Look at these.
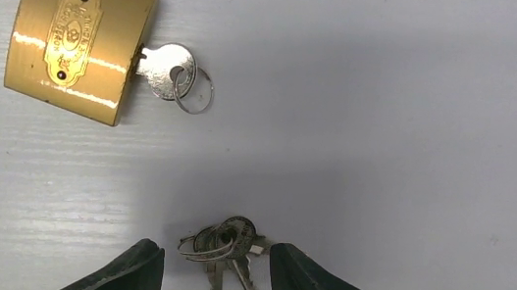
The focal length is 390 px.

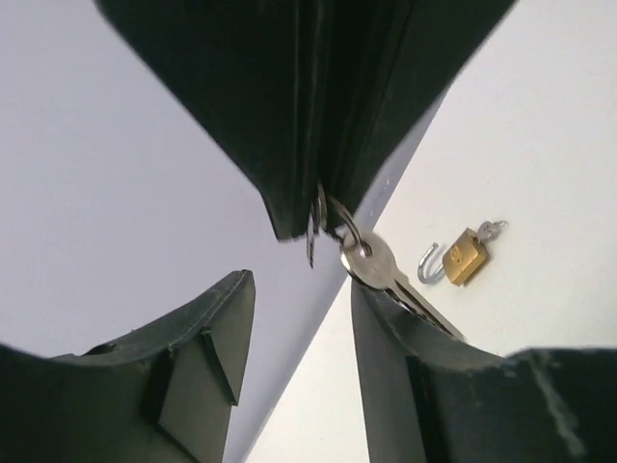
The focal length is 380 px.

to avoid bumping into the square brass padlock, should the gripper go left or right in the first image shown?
right
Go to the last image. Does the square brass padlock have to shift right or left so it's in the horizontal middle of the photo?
left
